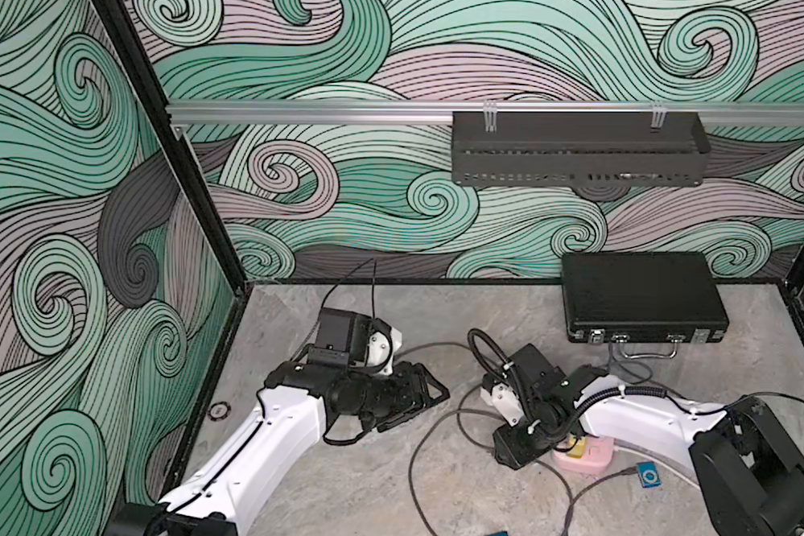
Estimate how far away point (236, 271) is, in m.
1.232
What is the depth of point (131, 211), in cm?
91.9
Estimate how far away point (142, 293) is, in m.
0.947
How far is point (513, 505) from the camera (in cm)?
92.3
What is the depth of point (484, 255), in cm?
121.5
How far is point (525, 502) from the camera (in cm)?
92.4
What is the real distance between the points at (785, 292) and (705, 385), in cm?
34.7
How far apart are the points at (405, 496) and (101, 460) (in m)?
0.443
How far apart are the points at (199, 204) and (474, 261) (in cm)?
53.9
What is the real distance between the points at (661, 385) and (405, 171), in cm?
61.7
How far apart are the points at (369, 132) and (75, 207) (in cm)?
45.8
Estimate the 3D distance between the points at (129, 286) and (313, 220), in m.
0.350
